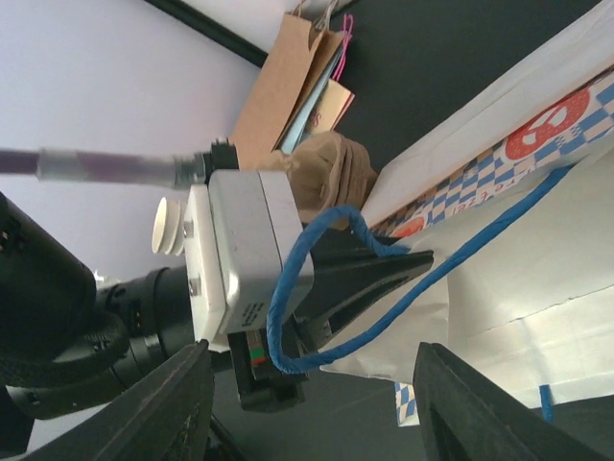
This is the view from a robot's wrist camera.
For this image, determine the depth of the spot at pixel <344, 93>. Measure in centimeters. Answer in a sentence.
The scene depth at the spot at pixel <344, 93> is 54.3 centimetres.

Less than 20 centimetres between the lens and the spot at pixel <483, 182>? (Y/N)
N.

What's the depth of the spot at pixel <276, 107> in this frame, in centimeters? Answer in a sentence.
The spot at pixel <276, 107> appears at a camera distance of 64.7 centimetres.

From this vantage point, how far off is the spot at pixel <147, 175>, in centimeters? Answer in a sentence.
The image puts the spot at pixel <147, 175> at a depth of 11.5 centimetres.

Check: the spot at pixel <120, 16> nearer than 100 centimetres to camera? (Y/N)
Y.

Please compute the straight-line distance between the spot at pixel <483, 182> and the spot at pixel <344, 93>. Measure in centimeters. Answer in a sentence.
distance from the spot at pixel <483, 182> to the spot at pixel <344, 93> is roughly 35.4 centimetres

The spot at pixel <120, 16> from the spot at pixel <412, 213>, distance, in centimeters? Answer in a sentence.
The distance from the spot at pixel <120, 16> to the spot at pixel <412, 213> is 75.0 centimetres.

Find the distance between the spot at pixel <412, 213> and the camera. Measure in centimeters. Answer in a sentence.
The camera is separated from the spot at pixel <412, 213> by 29.0 centimetres.

